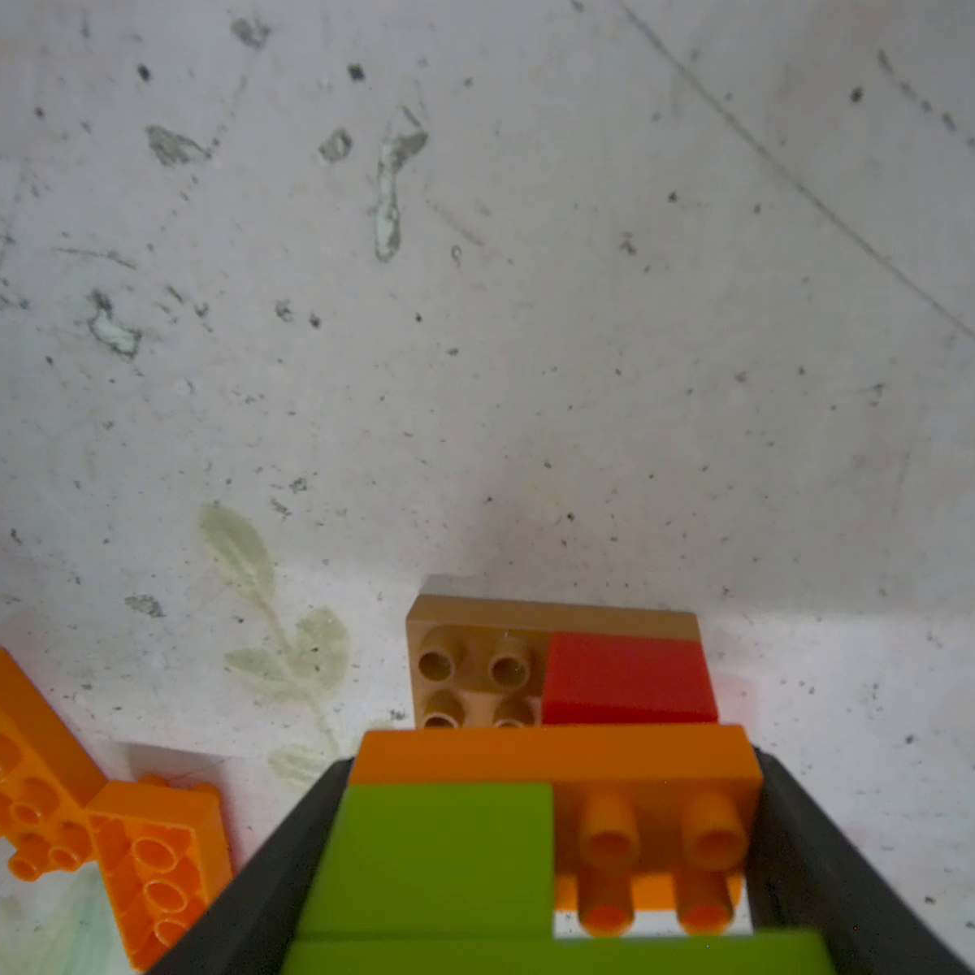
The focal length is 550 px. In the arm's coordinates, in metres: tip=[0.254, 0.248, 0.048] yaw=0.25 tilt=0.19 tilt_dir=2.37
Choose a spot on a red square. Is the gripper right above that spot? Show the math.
Red square: at (626, 680)
Spot straight below the gripper: (550, 788)
Error right in the picture ≈ 0.013 m
Error up in the picture ≈ 0.011 m
Picture right, in the arm's axes = (cos(yaw), sin(yaw)) = (cos(0.25), sin(0.25)) = (0.969, 0.247)
Picture up, in the arm's axes = (-sin(yaw), cos(yaw)) = (-0.247, 0.969)
Move = error right × picture right + error up × picture up = 0.013 × (0.969, 0.247) + 0.011 × (-0.247, 0.969) = (0.010, 0.014) m
Goal = tip + move = (0.254, 0.248) + (0.010, 0.014) = (0.264, 0.262) m
Distance to move = √(0.010² + 0.014²) = 0.017 m
Lined up (within 0.02 m)? 0.017 < 0.02, so yes
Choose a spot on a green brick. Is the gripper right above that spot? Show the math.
Green brick: at (440, 852)
Spot straight below the gripper: (550, 788)
Error right in the picture ≈ -0.013 m
Error up in the picture ≈ 0.010 m, ignoring height (the point only appears below the landing spot because of the viewpoint)
Picture right, in the arm's axes = (cos(yaw), sin(yaw)) = (cos(0.25), sin(0.25)) = (0.969, 0.247)
Picture up, in the arm's axes = (-sin(yaw), cos(yaw)) = (-0.247, 0.969)
Move = error right × picture right + error up × picture up = -0.013 × (0.969, 0.247) + 0.010 × (-0.247, 0.969) = (-0.015, 0.006) m
Goal = tip + move = (0.254, 0.248) + (-0.015, 0.006) = (0.239, 0.254) m
Distance to move = √((-0.015)² + 0.006²) = 0.016 m
Lined up (within 0.02 m)? 0.016 < 0.02, so yes
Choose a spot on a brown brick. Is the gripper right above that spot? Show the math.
Brown brick: at (468, 666)
Spot straight below the gripper: (550, 788)
Error right in the picture ≈ -0.021 m
Error up in the picture ≈ 0.004 m
Picture right, in the arm's axes = (cos(yaw), sin(yaw)) = (cos(0.25), sin(0.25)) = (0.969, 0.247)
Picture up, in the arm's axes = (-sin(yaw), cos(yaw)) = (-0.247, 0.969)
Move = error right × picture right + error up × picture up = -0.021 × (0.969, 0.247) + 0.004 × (-0.247, 0.969) = (-0.021, -0.001) m
Goal = tip + move = (0.254, 0.248) + (-0.021, -0.001) = (0.233, 0.247) m
Distance to move = √((-0.021)² + (-0.001)²) = 0.021 m
Lined up (within 0.02 m)? 0.021 ≥ 0.02, so no
